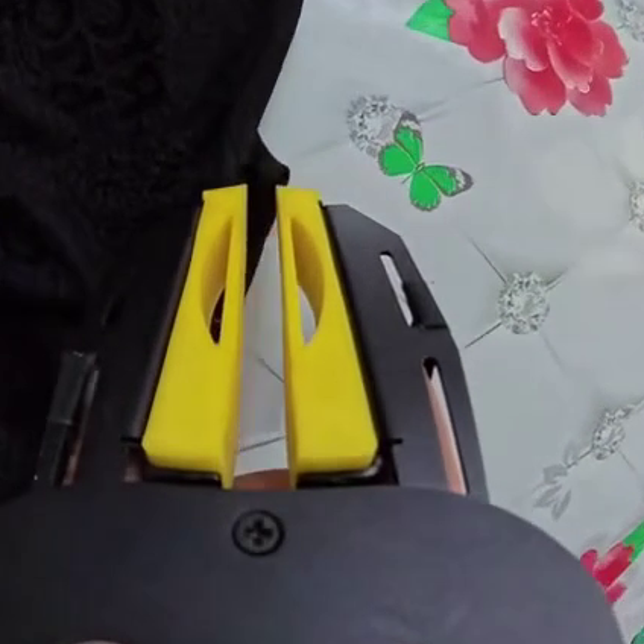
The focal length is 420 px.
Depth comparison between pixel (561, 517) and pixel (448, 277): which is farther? pixel (561, 517)
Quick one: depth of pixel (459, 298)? 298 mm
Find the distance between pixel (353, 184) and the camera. 271 mm
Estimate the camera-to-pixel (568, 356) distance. 326 mm
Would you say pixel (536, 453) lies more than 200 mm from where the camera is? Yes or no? yes
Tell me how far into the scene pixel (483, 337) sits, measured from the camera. 306 mm
